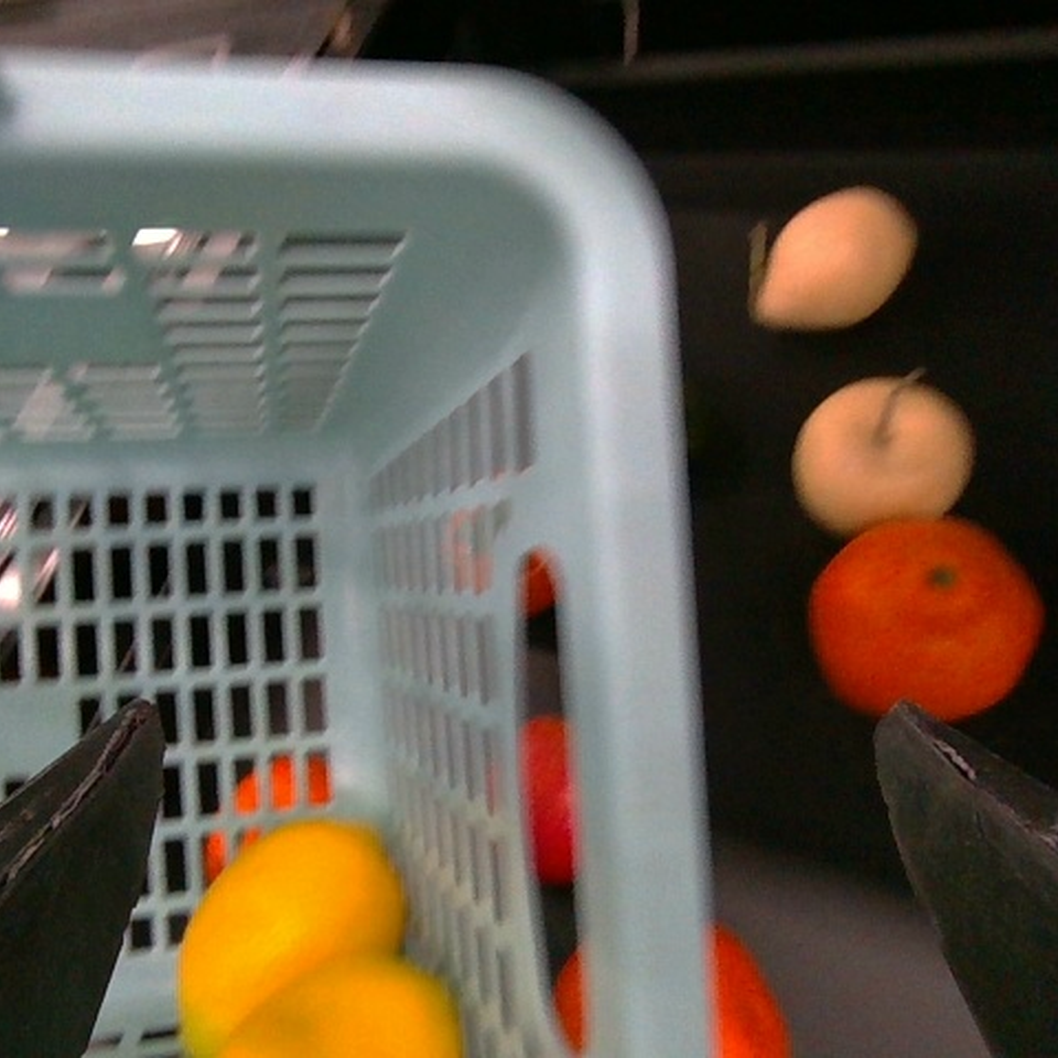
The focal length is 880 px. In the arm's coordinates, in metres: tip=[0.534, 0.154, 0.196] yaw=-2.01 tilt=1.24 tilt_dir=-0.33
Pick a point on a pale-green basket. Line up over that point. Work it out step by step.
Pale-green basket: pixel (618, 441)
Spot straight below the gripper: (610, 931)
Error right in the picture ≈ 0.017 m
Error up in the picture ≈ 0.065 m
Picture right, in the arm's axes = (cos(yaw), sin(yaw)) = (cos(-2.01), sin(-2.01)) = (-0.425, -0.905)
Picture up, in the arm's axes = (-sin(yaw), cos(yaw)) = (0.905, -0.425)
Move = error right × picture right + error up × picture up = 0.017 × (-0.425, -0.905) + 0.065 × (0.905, -0.425) = (0.052, -0.043) m
Target = tip + move = (0.534, 0.154) + (0.052, -0.043) = (0.586, 0.111) m
Distance to move = √(0.052² + (-0.043)²) = 0.067 m
Lined up before moving (within 0.02 m)? 0.067 ≥ 0.02, so no
